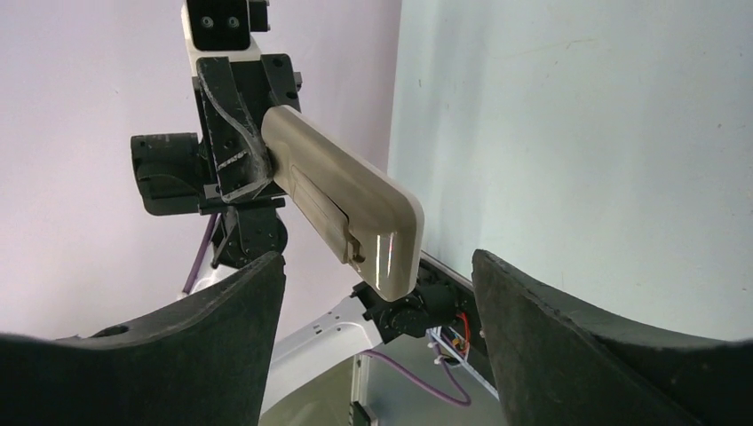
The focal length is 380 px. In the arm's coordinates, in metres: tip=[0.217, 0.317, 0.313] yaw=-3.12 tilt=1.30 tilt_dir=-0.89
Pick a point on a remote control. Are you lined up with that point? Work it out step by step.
Remote control: pixel (342, 200)
Where the gripper would land if lowered straight down: (378, 258)
Error right in the picture ≈ -0.016 m
Error up in the picture ≈ 0.023 m
Picture right, in the arm's axes = (cos(yaw), sin(yaw)) = (cos(-3.12), sin(-3.12)) = (-1.000, -0.022)
Picture up, in the arm's axes = (-sin(yaw), cos(yaw)) = (0.022, -1.000)
Move = error right · picture right + error up · picture up = -0.016 · (-1.000, -0.022) + 0.023 · (0.022, -1.000) = (0.017, -0.023) m
Target = tip + move = (0.217, 0.317) + (0.017, -0.023) = (0.234, 0.294) m
Distance to move = √(0.017² + (-0.023)²) = 0.029 m
Lined up (within 0.02 m)? 0.029 ≥ 0.02, so no
